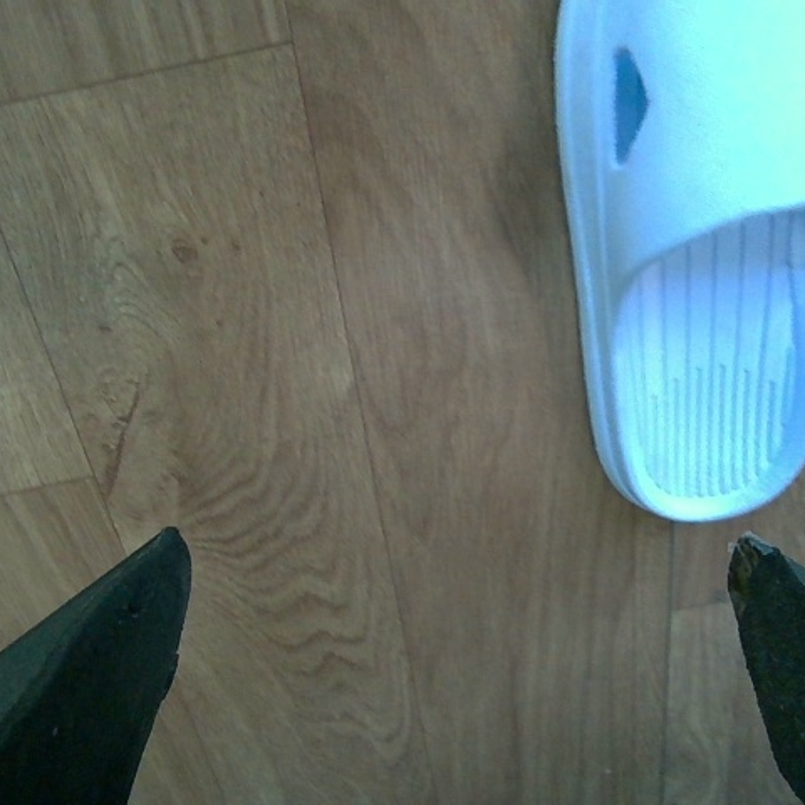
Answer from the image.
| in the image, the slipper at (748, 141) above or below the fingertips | above |
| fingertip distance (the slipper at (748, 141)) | 14.0 cm |
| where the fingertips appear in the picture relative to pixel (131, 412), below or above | below |
